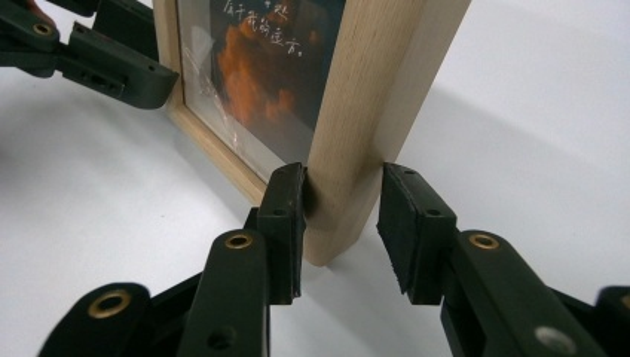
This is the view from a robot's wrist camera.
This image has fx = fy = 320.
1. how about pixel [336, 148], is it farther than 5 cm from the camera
Yes.
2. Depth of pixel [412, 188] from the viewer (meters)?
Approximately 0.081 m.
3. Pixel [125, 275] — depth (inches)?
Approximately 5.8 in.
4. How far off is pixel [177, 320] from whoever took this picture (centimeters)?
Approximately 6.2 cm.
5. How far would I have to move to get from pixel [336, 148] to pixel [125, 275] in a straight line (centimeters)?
Approximately 12.3 cm.
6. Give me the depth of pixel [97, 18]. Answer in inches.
Approximately 6.2 in.
